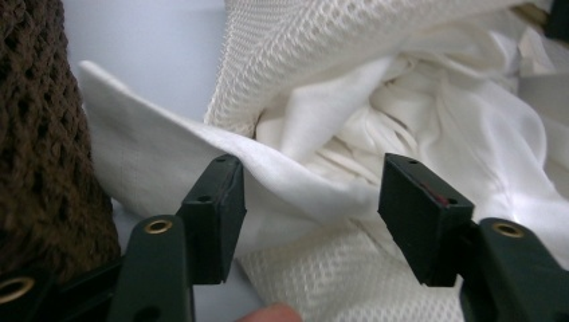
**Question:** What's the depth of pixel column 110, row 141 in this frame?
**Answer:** Roughly 10.9 centimetres

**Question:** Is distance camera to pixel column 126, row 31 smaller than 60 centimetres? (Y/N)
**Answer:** Y

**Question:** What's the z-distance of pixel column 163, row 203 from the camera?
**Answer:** Roughly 11.9 centimetres

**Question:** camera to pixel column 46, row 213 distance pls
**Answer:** Roughly 8.6 centimetres

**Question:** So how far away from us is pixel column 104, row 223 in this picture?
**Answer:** Roughly 11.8 centimetres

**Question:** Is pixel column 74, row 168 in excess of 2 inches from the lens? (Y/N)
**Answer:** Y

